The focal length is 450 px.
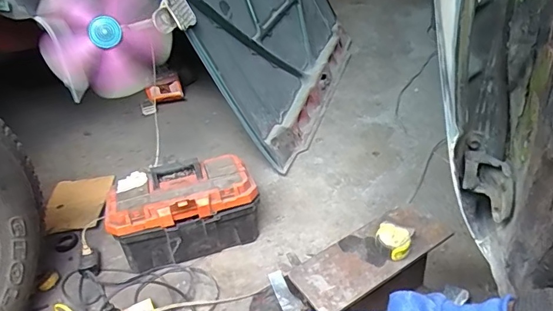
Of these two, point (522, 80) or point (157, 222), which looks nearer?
point (522, 80)

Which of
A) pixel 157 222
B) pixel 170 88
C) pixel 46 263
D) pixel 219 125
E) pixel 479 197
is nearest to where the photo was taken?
pixel 479 197

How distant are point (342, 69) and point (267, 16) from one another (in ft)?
1.869

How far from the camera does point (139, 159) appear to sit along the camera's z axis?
176.3cm

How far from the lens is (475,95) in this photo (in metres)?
0.558

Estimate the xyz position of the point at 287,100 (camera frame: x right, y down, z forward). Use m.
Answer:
(0.046, -0.219, 1.812)

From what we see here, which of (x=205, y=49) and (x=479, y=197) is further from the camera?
(x=205, y=49)

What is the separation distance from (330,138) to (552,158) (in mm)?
1430

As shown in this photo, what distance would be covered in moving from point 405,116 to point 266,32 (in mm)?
665

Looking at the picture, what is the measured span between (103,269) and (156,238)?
8.57 inches

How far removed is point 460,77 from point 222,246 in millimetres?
922

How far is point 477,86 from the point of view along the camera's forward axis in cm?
55.1

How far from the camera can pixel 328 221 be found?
4.554 feet

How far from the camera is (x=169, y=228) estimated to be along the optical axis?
1.169 metres

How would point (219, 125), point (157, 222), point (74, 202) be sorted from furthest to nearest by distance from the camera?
1. point (219, 125)
2. point (74, 202)
3. point (157, 222)

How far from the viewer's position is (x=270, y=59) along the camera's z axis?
182.5cm

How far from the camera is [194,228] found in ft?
3.922

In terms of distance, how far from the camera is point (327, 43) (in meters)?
2.349

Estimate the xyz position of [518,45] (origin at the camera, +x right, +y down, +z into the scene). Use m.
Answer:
(0.253, -0.115, 0.475)

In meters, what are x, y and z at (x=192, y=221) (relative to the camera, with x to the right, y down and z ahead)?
(-0.220, 0.171, 1.182)

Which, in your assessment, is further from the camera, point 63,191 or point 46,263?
point 63,191

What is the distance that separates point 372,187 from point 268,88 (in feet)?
1.848

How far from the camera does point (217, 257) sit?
1286 mm
